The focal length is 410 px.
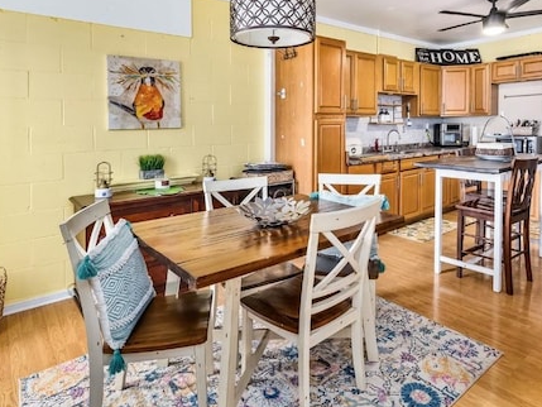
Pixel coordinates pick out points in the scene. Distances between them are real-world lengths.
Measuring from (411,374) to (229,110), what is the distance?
9.26ft

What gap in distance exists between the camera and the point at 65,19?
3.09m

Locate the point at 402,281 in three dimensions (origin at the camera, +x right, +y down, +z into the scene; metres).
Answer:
(1.09, 0.64, 3.34)

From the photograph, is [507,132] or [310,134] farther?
[507,132]

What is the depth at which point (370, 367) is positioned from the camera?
7.19 feet

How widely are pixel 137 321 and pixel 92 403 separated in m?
0.32

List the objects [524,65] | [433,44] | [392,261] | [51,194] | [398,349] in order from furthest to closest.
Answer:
[433,44]
[524,65]
[392,261]
[51,194]
[398,349]

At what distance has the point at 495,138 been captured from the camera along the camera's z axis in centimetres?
549

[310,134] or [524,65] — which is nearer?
[310,134]

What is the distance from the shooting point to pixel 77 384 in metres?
2.22

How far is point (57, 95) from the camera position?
10.3 ft

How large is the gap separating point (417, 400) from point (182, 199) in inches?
86.4

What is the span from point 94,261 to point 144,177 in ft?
6.83

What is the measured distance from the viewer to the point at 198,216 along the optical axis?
2372 millimetres

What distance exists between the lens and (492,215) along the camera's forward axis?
10.1 feet

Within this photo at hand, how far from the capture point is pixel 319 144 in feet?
13.3

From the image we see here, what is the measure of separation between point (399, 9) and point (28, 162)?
3819 millimetres

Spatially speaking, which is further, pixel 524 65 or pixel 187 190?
pixel 524 65

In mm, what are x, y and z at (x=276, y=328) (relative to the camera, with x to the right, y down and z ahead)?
(28, 548, 1860)

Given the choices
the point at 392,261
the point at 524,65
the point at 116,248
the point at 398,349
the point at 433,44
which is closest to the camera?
the point at 116,248

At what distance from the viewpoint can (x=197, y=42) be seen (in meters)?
3.71

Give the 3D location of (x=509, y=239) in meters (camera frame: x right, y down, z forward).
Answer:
(1.82, 0.27, 3.00)

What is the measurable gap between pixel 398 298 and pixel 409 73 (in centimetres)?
354
